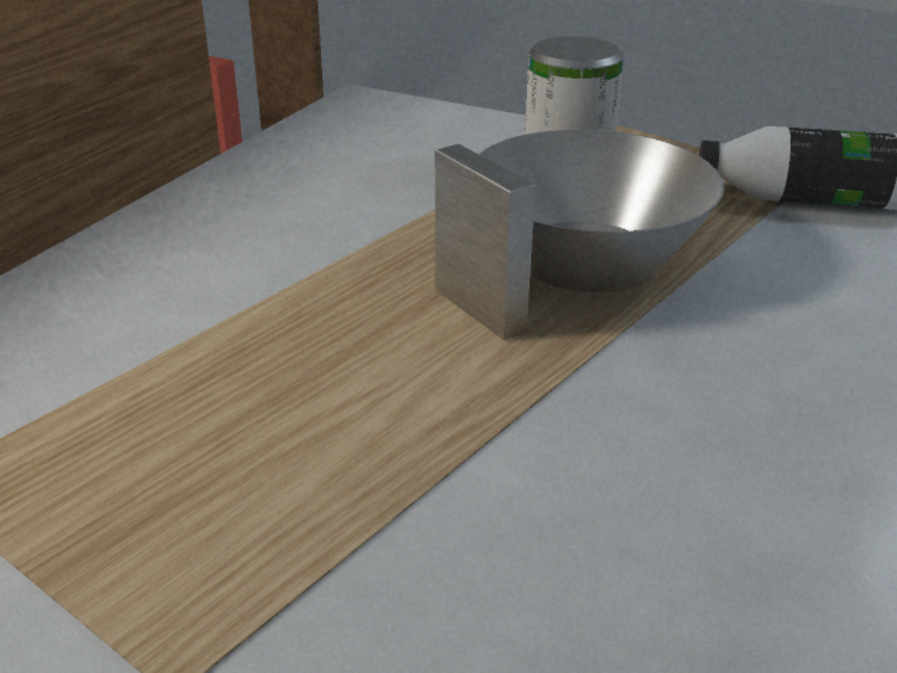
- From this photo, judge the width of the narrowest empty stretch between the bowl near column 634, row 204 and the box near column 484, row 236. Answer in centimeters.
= 1.3
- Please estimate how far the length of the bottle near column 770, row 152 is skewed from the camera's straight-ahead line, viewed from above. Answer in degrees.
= 81
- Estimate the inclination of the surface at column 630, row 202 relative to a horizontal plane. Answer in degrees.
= 59
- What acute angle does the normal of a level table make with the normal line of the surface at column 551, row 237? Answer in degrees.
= 63
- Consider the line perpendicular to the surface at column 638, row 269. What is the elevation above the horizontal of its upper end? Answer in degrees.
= 31
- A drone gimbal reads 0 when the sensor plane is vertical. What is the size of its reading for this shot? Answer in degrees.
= 33
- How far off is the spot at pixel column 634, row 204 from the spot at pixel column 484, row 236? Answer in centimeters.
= 19.0
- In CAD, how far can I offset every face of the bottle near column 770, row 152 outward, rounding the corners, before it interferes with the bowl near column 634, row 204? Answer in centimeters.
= 6.1
